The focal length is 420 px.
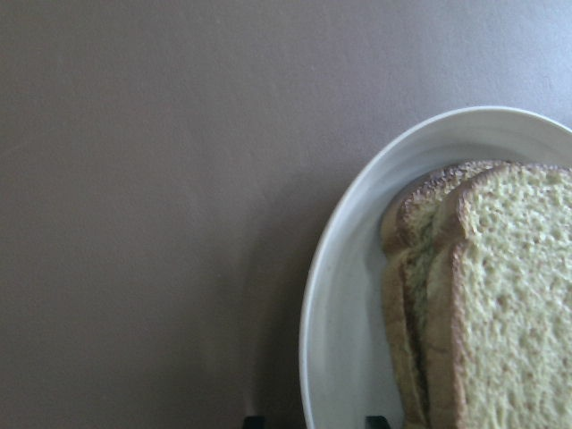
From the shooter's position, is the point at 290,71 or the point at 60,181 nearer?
the point at 60,181

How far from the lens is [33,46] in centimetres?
15.1

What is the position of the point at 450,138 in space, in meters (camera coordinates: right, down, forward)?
(0.072, -0.034, 0.181)

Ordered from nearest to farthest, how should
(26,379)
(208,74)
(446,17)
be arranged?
(26,379) → (208,74) → (446,17)

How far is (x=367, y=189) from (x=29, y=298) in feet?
0.422

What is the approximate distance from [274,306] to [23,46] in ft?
0.438

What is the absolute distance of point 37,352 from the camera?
0.455 ft

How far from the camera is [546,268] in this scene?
15.0cm

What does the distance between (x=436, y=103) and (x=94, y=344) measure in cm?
18.3

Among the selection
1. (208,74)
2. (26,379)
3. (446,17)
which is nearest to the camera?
(26,379)

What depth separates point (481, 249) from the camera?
0.146m

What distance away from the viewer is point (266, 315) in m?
0.164

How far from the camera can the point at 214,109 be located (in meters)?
0.169

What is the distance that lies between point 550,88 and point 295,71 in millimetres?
153

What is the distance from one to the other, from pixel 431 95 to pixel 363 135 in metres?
0.046

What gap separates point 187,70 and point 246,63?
0.025 m

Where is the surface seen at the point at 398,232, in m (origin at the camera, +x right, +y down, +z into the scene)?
(0.044, 0.006, 0.163)

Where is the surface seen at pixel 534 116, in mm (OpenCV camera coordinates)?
(111, -45, 186)

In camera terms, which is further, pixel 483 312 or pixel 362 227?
pixel 362 227

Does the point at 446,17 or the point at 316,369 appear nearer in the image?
the point at 316,369

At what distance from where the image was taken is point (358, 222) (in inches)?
6.72

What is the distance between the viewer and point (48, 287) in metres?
0.142

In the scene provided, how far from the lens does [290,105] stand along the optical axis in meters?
0.180
